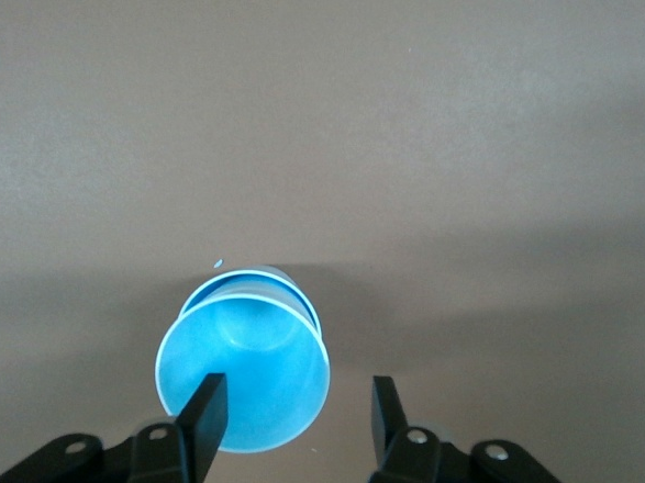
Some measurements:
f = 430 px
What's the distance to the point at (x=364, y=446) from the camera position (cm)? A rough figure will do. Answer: 31 cm
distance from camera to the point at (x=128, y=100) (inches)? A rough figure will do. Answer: 11 in
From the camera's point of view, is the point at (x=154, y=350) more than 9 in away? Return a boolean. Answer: true
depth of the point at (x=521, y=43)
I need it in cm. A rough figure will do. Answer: 29 cm
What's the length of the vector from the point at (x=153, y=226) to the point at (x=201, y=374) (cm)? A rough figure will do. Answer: 11 cm
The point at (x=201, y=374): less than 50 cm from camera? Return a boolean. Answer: true
